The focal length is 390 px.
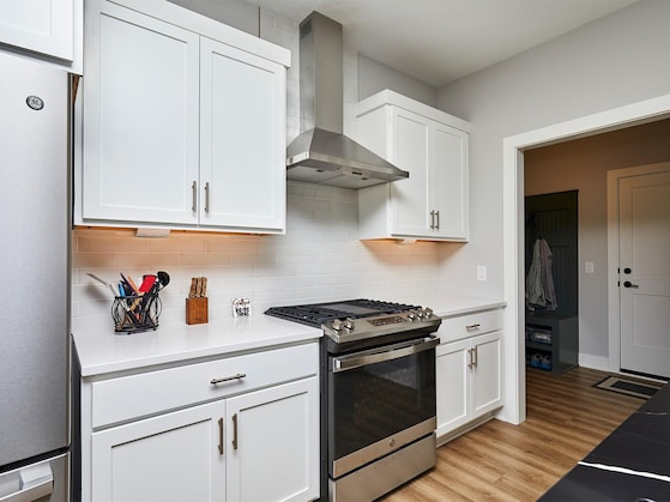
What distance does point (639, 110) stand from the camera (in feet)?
7.39

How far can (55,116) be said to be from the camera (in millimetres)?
1040

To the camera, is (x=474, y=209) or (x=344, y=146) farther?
(x=474, y=209)

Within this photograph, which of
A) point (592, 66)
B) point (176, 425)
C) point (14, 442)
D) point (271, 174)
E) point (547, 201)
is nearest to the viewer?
point (14, 442)

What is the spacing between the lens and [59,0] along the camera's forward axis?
1157 millimetres

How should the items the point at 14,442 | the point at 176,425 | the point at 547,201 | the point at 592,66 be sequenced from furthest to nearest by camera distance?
the point at 547,201, the point at 592,66, the point at 176,425, the point at 14,442

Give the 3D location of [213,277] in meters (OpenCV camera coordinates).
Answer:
(-0.66, 0.14, 2.14)

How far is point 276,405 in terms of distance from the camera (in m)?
1.68

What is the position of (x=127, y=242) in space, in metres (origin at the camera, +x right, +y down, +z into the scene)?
(-0.99, -0.04, 1.88)

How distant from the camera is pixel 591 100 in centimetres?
247

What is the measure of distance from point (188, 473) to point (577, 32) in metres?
3.29

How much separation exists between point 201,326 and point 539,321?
370 centimetres

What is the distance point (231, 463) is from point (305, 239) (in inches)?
53.6

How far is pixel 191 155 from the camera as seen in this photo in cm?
177

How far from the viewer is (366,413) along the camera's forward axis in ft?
6.28

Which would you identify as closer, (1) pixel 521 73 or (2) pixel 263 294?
(2) pixel 263 294

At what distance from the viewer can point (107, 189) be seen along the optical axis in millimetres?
1571

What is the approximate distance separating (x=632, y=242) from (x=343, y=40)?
3.55 meters

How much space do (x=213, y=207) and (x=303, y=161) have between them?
52 centimetres

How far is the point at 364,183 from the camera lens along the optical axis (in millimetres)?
2624

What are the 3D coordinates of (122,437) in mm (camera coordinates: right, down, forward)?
(-712, 628, 1323)

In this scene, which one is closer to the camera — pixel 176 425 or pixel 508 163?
pixel 176 425

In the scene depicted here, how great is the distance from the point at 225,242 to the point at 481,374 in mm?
1941
